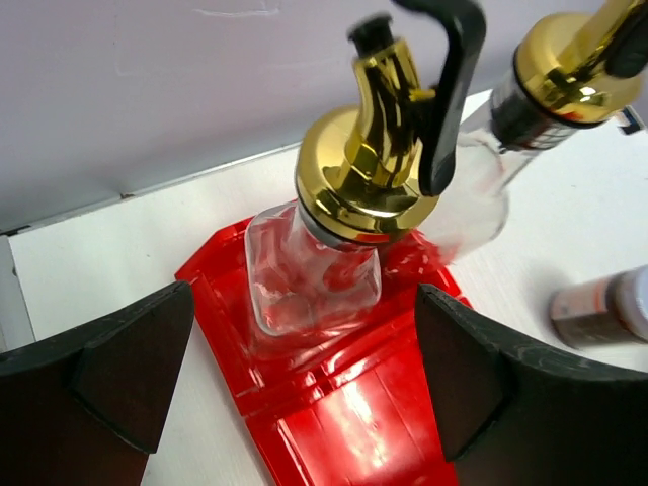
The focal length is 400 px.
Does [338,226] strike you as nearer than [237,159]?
Yes

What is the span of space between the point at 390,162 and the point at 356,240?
28mm

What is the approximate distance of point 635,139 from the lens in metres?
0.486

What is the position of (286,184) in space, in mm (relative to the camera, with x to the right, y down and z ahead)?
(-29, -60, 383)

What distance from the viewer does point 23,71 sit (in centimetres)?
23.9

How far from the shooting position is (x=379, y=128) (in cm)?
10.2

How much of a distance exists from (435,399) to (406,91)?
0.090 metres

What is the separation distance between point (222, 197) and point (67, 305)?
0.507 ft

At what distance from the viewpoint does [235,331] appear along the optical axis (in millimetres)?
288

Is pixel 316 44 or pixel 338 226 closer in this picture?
pixel 338 226

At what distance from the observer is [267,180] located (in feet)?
1.256

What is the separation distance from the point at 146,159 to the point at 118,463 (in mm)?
321

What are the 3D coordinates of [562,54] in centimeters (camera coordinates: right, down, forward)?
(6.6, -5.2, 10.6)

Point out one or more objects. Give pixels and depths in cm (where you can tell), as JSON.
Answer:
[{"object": "red tray", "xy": [354, 406], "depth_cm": 32.4}, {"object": "clear glass bottle", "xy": [309, 278]}]

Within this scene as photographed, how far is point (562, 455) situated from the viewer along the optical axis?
61 millimetres

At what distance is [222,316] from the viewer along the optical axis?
0.949 ft

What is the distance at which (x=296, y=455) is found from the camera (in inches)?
11.08

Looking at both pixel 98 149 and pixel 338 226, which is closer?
pixel 338 226
